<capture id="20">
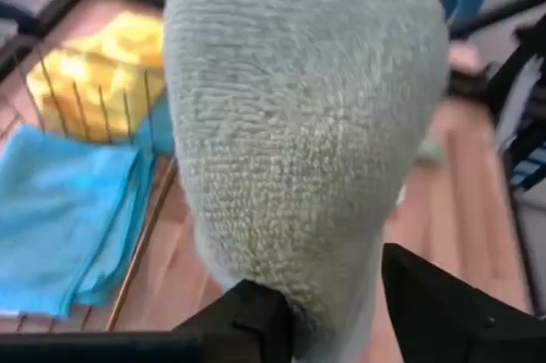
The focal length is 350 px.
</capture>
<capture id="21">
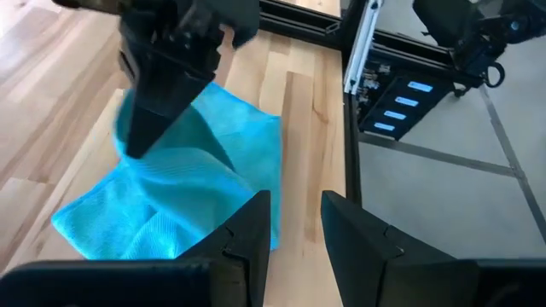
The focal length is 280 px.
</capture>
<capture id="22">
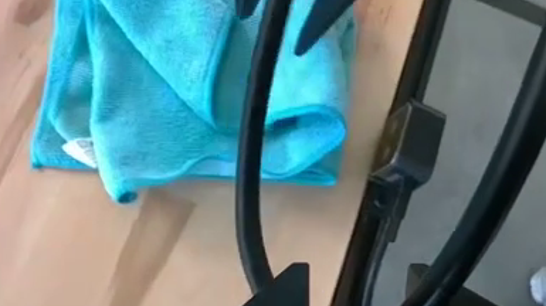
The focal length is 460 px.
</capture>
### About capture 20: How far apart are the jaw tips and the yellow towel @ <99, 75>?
43.9 centimetres

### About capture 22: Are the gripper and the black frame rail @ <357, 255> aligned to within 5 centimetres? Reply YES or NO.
NO

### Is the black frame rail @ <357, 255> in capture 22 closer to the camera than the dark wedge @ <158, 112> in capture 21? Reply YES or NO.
NO

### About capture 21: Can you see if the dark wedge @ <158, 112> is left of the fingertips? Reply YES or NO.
YES

